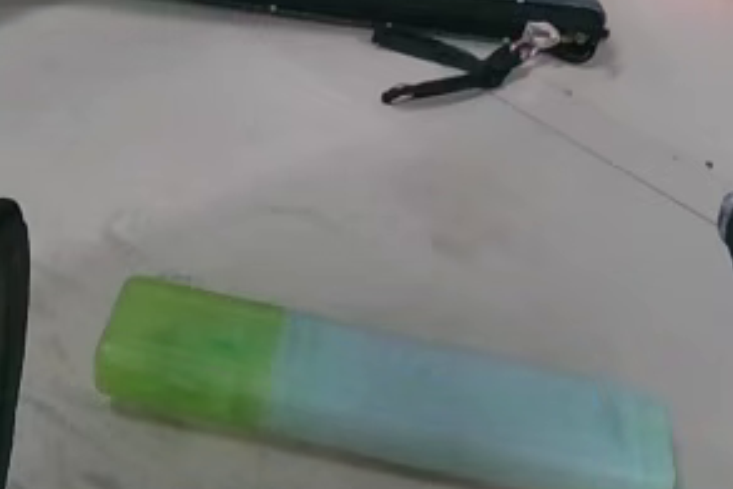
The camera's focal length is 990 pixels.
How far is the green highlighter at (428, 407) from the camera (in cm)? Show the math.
True size: about 11.0 cm
Endpoints: (103, 336), (674, 461)
Size in pixels = sqrt((674 - 103)^2 + (461 - 336)^2) = 585 px
Distance = focal length * true size / size in pixels = 990 * 11.0 / 585 = 18.6 cm
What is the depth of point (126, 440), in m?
0.192
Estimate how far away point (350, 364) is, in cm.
19.5
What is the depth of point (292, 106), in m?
0.288
